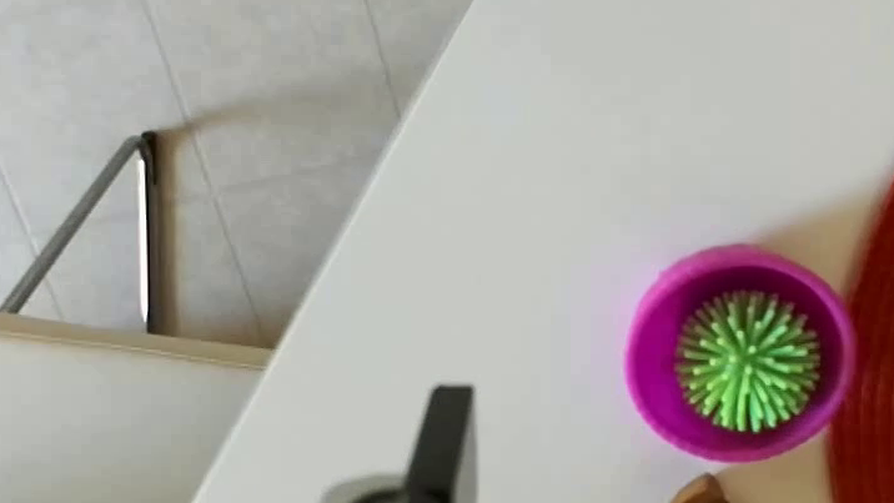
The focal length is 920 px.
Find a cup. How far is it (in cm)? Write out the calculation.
Pixel: (663, 403)
Endpoints: (637, 306), (838, 406)
Size in the image = sqrt((838 - 637)^2 + (406 - 306)^2) = 225 px
Real size: about 5.8 cm
Depth = focal length * real size / size in the image = 920 * 5.8 / 225 = 23.7 cm
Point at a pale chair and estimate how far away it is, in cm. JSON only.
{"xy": [53, 502], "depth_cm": 60.9}
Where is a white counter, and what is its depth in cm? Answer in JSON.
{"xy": [526, 165], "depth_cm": 25.3}
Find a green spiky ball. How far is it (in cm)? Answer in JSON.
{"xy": [749, 360], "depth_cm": 23.7}
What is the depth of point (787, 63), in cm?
23.9
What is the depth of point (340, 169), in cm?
104.2
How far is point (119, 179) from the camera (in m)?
1.053
